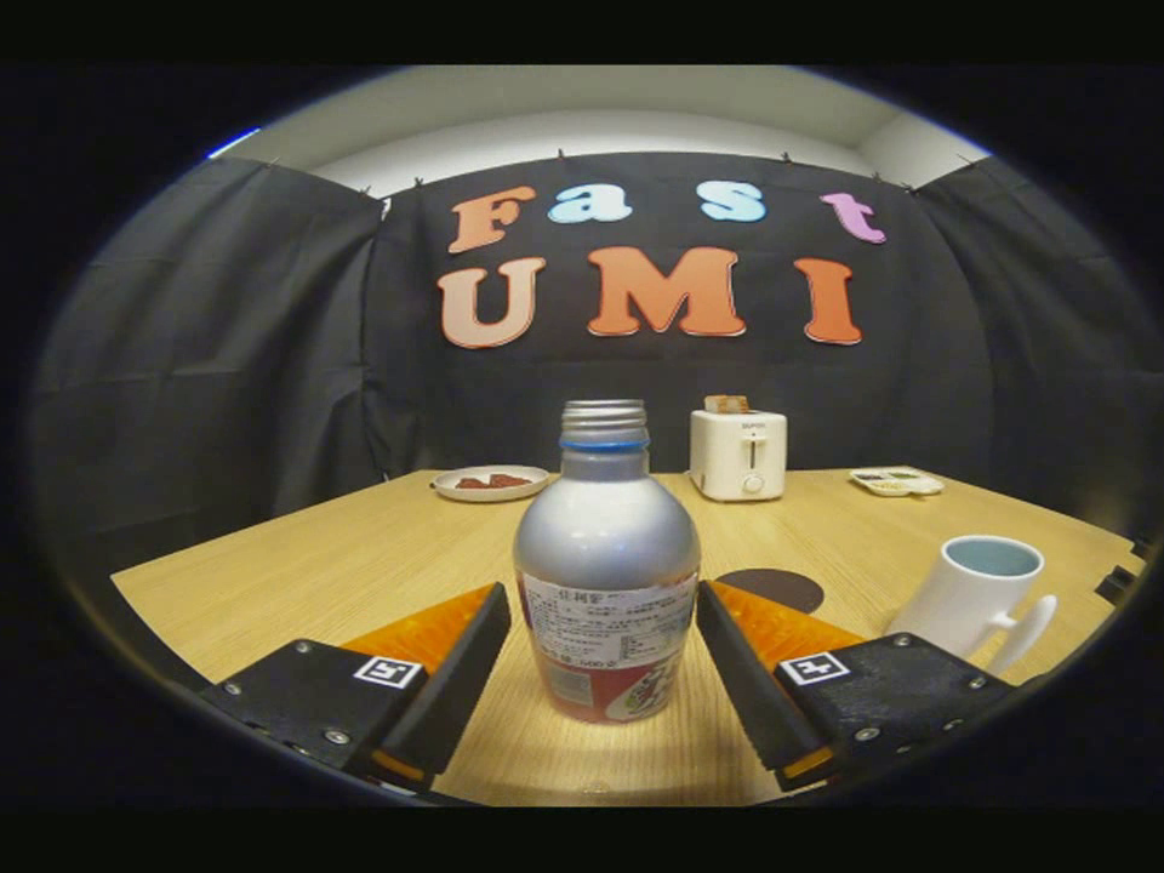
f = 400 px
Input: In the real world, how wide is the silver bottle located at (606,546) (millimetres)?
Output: 66 millimetres
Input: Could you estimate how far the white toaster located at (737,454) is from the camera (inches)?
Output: 21.2 inches
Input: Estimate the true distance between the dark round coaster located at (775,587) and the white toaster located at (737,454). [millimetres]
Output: 285 millimetres
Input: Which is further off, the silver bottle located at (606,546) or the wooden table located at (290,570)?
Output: the wooden table
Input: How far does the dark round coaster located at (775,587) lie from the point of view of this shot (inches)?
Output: 11.4 inches
